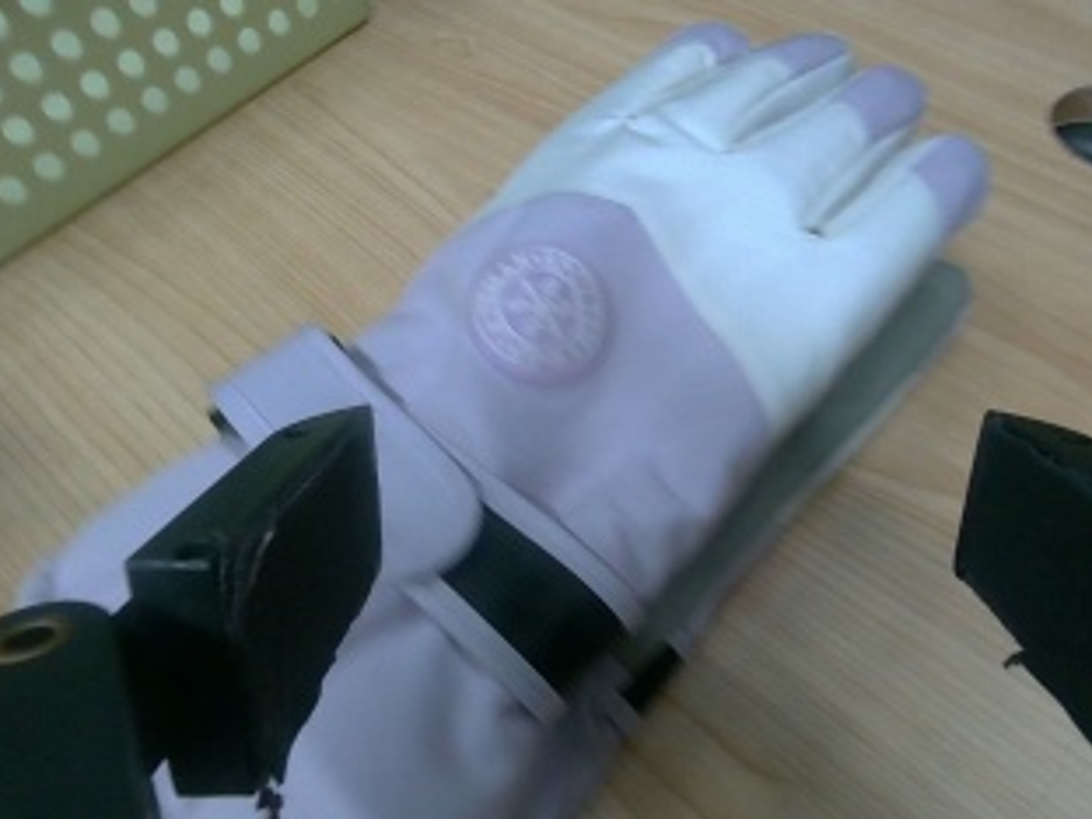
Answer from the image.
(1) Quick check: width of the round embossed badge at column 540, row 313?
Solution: 1.1 inches
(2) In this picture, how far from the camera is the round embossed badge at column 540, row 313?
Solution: 6.1 inches
